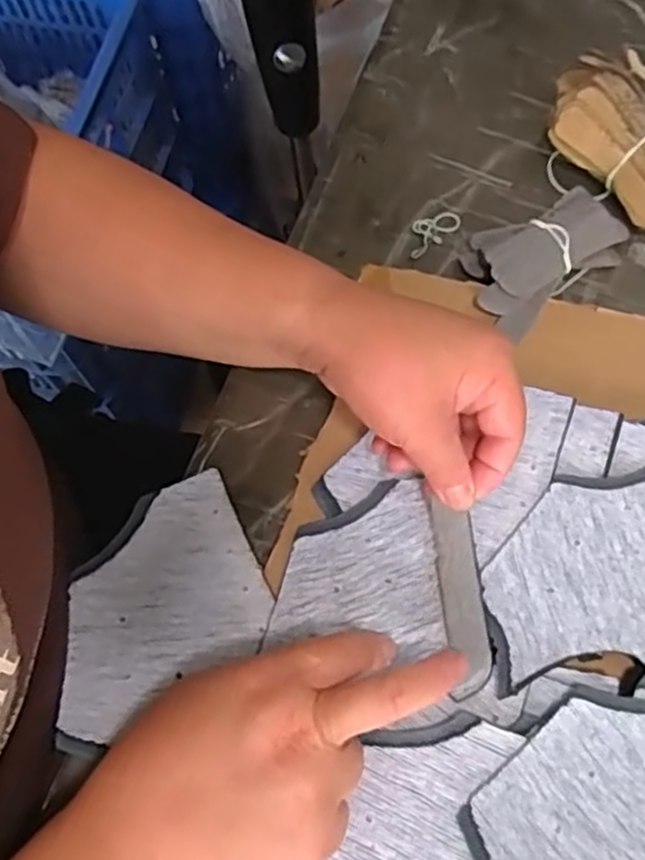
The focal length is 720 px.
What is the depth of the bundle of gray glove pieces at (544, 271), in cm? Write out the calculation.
Edge pixels: (477, 305), (605, 203)
Physical span ≈ 9.6 cm
Span in pixels = √((605 − 477)² + (305 − 203)²) = 164 px
Distance = focal length × physical span / span in pixels = 720 × 9.6 / 164 = 42.1 cm
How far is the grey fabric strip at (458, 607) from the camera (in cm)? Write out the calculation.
Edge pixels: (427, 489), (453, 700)
Physical span ≈ 10.2 cm
Span in pixels = √((453 − 427)² + (700 − 489)²) = 213 px
Distance = focal length × physical span / span in pixels = 720 × 10.2 / 213 = 34.5 cm
